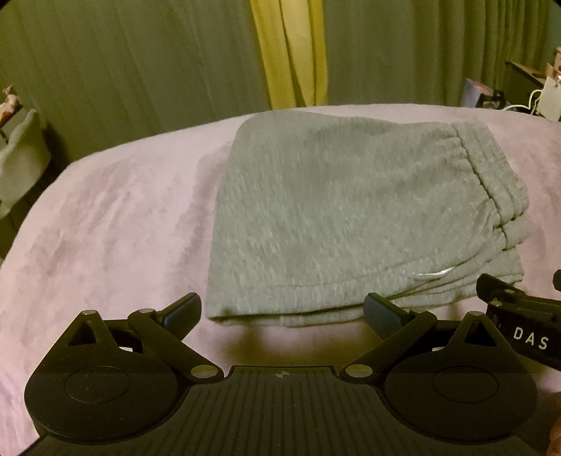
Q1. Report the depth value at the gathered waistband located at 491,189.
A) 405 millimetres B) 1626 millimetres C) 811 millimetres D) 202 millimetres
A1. D) 202 millimetres

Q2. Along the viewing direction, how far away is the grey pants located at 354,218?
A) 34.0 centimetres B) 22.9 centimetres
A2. B) 22.9 centimetres

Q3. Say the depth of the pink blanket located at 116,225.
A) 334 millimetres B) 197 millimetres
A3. A) 334 millimetres

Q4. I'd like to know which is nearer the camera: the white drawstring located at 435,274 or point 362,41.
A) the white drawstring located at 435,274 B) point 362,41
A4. A) the white drawstring located at 435,274

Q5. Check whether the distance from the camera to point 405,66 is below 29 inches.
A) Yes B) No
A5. B) No

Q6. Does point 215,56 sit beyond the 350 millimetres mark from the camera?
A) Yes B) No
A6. A) Yes

